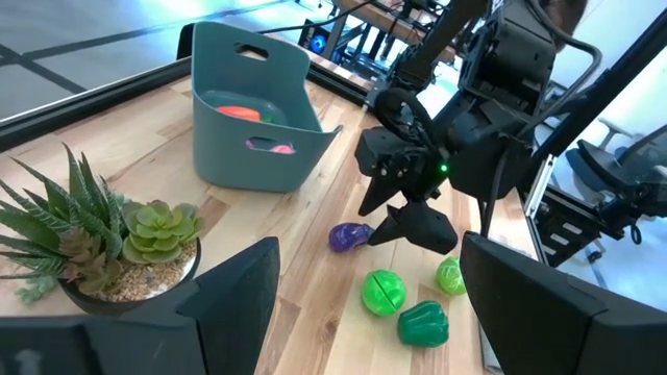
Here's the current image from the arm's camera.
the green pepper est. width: 5 centimetres
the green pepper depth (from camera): 36 centimetres
